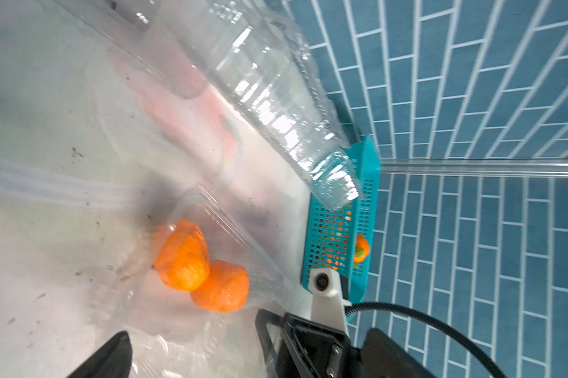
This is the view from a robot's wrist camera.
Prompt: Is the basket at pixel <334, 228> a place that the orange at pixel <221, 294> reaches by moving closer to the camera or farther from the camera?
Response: farther

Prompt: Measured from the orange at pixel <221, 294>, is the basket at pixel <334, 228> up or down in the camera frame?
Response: up

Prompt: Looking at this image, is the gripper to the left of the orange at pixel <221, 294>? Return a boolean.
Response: False

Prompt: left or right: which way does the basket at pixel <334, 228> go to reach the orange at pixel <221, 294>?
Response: left

